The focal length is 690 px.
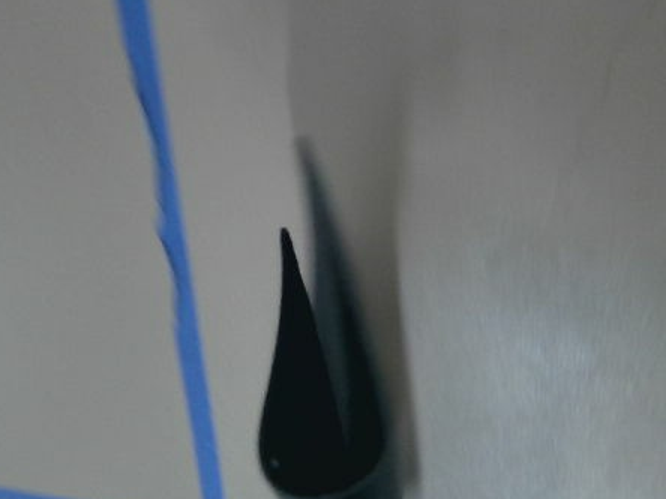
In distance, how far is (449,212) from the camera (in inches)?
8.14

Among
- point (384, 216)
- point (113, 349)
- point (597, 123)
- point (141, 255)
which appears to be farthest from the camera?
point (113, 349)

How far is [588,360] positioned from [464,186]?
71 mm

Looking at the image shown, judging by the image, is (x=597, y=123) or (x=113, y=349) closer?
(x=597, y=123)

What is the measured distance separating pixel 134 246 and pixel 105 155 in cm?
3.3

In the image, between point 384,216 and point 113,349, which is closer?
point 384,216

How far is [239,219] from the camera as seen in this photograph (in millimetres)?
221

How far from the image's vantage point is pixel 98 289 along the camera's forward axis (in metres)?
0.247

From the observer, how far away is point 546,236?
8.03 inches

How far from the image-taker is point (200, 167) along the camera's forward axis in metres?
0.215

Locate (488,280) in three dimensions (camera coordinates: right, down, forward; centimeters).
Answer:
(4.8, 1.0, 21.6)

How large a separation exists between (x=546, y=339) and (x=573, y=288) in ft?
0.067

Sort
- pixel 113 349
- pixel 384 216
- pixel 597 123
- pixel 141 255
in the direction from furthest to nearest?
pixel 113 349, pixel 141 255, pixel 384 216, pixel 597 123

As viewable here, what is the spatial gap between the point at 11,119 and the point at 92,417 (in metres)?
0.126

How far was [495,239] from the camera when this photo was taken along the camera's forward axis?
208mm

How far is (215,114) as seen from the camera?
0.675ft

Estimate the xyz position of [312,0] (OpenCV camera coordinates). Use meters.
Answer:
(-0.005, -0.066, 0.185)

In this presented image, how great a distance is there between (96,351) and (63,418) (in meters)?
0.045

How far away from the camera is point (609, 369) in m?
0.220

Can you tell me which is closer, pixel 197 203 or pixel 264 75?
pixel 264 75

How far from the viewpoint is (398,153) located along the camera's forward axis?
20.0 cm

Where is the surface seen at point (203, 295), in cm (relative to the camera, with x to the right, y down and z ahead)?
(-4.5, 1.6, 23.8)

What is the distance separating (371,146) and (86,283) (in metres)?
0.118
